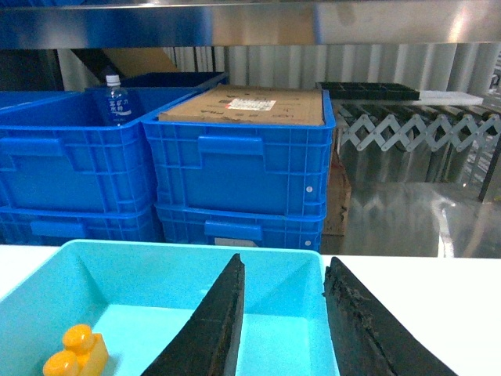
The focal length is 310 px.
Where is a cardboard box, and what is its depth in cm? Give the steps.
Location: (246, 105)
Opposite edges: (183, 103), (322, 107)
Size in pixels = √((322 - 183)² + (107 - 103)²) = 139 px
Real size ≈ 28.2 cm
Distance = focal length · real size / size in pixels = 310 · 28.2 / 139 = 62.9 cm
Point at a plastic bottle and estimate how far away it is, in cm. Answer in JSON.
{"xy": [113, 99], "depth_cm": 78.1}
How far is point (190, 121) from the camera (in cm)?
53.7
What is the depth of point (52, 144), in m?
0.495
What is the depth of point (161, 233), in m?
0.628
